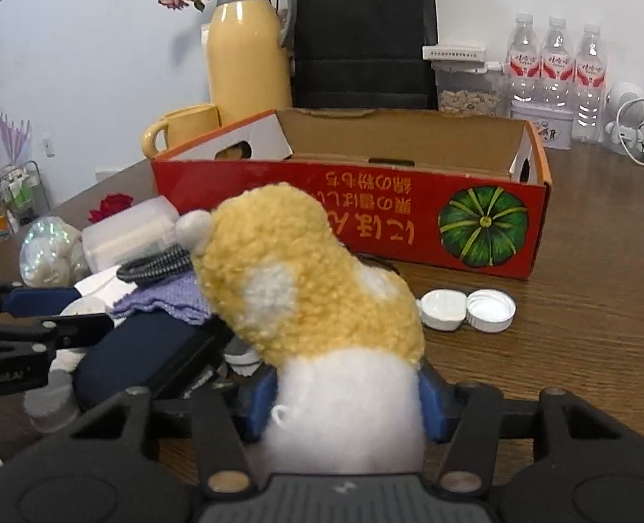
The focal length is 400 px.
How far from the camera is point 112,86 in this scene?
106.9 centimetres

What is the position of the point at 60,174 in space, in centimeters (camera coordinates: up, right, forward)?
(39.0, -116.4, 144.7)

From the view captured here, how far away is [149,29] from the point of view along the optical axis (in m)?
0.906

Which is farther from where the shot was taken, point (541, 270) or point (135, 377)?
point (541, 270)

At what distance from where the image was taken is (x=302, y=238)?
0.126 meters

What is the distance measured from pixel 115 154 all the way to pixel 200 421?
54.98 inches

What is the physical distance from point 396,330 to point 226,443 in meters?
0.075

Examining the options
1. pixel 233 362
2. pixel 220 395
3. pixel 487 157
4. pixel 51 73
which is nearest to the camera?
pixel 220 395

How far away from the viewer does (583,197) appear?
0.367 metres

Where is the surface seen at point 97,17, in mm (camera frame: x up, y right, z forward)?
(797, -748, 954)

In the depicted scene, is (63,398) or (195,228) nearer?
(195,228)

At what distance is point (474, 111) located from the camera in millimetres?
569

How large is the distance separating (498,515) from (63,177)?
1872 mm

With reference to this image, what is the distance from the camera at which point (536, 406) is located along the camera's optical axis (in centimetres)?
8.3

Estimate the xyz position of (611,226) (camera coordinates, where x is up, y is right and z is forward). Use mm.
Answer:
(37, 278, 305)

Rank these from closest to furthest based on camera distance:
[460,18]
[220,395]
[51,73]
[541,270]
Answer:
[220,395], [541,270], [460,18], [51,73]

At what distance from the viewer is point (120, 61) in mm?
1007

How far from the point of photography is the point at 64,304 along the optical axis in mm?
223

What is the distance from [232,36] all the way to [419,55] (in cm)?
30.5

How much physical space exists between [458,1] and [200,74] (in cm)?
65.6

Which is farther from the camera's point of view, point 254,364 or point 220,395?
point 254,364

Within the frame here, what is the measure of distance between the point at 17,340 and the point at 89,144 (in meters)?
1.422

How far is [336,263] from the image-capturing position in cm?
13.1
